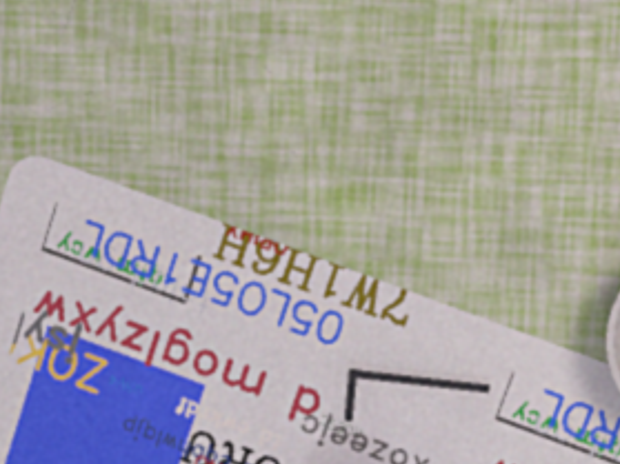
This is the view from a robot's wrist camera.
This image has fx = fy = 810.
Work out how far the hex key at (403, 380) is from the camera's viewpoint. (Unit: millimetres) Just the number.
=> 383
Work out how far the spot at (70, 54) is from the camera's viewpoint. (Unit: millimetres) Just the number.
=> 420
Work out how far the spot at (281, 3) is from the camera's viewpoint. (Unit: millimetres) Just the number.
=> 397
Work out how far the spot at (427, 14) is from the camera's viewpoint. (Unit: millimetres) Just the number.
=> 383
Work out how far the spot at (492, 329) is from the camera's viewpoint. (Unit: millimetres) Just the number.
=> 377
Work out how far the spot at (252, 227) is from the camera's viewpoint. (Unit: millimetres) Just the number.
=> 402
